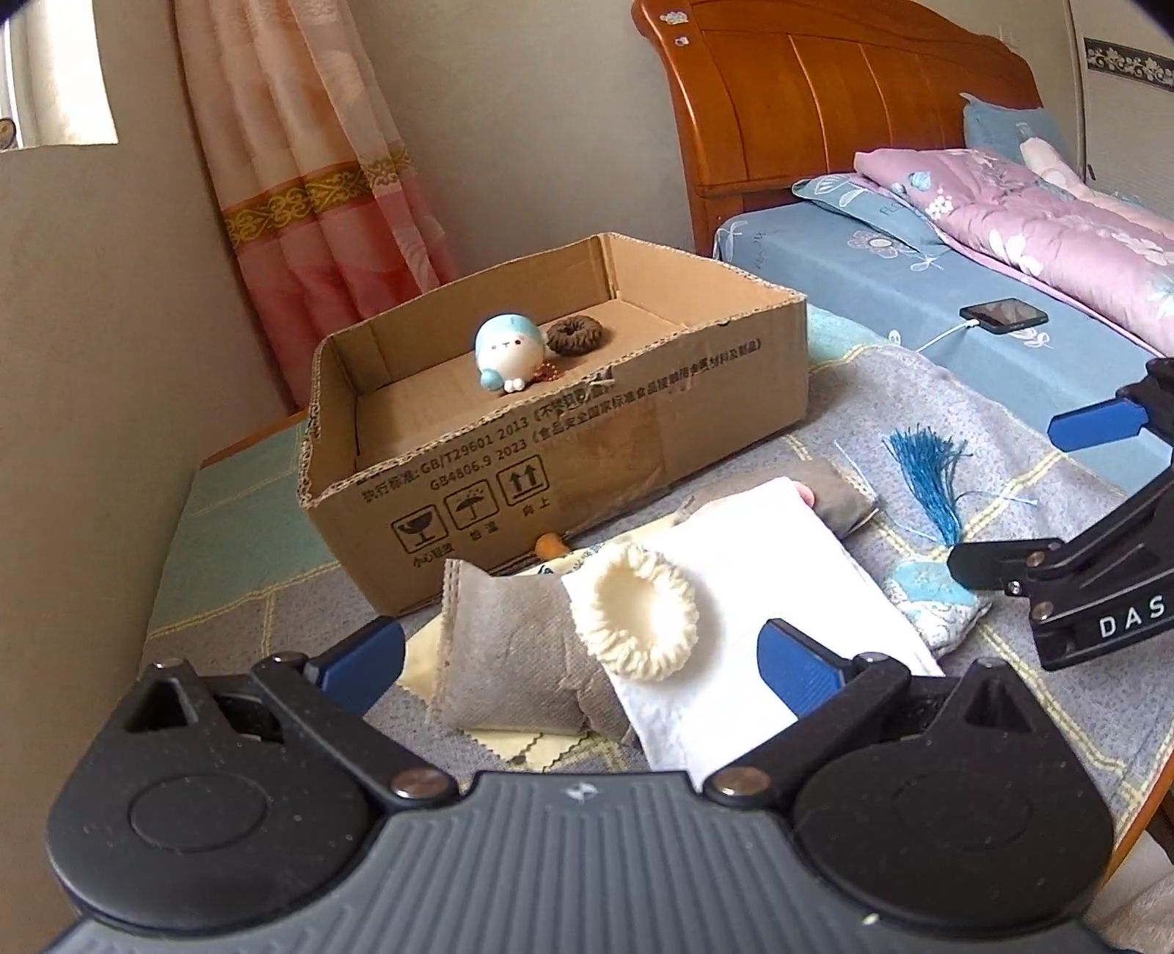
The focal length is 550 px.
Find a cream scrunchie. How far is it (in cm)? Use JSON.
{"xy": [633, 607], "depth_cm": 17.5}
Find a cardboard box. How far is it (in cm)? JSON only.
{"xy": [422, 468], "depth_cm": 20.4}
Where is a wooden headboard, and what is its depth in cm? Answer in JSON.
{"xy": [780, 87], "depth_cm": 94.8}
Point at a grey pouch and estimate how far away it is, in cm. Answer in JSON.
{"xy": [515, 664], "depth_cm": 18.1}
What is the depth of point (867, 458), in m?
0.260
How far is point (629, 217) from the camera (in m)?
1.207
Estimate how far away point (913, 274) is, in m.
0.709
